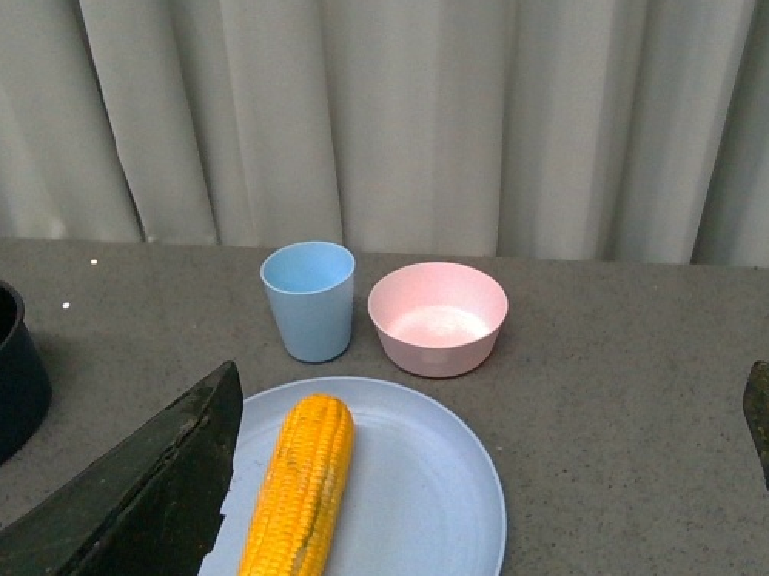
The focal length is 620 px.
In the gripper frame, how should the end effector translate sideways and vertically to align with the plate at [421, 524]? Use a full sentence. To center the plate at [421, 524] on the tool axis, the gripper moves 1.4 centimetres left and 28.3 centimetres down.
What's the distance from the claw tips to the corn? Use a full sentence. Right now, the corn is 28.8 centimetres from the gripper tips.
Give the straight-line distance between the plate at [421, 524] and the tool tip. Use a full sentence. Distance from the claw tips to the plate is estimated at 33.1 centimetres.
